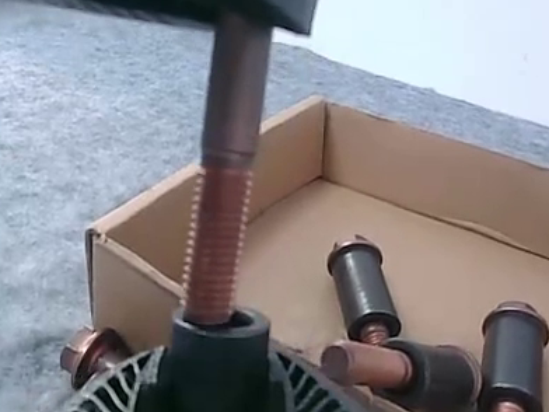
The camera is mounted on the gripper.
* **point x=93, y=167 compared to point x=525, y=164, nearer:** point x=525, y=164
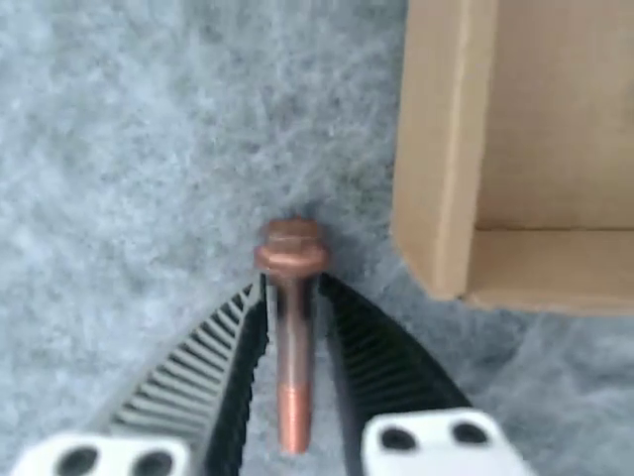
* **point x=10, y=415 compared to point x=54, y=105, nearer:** point x=54, y=105
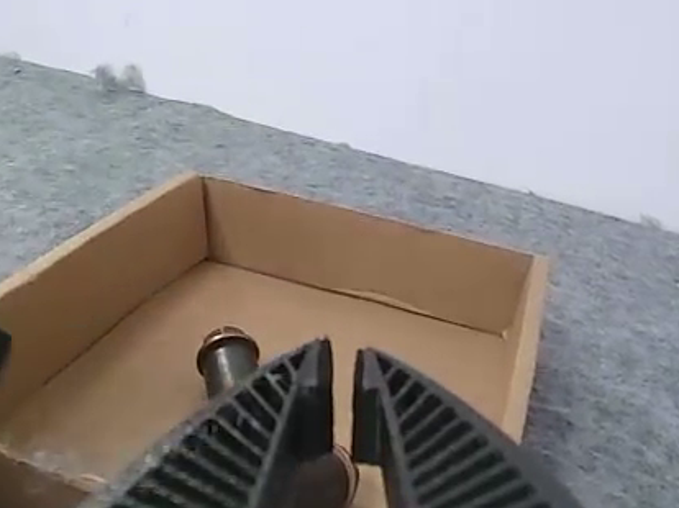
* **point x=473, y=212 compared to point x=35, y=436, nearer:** point x=35, y=436
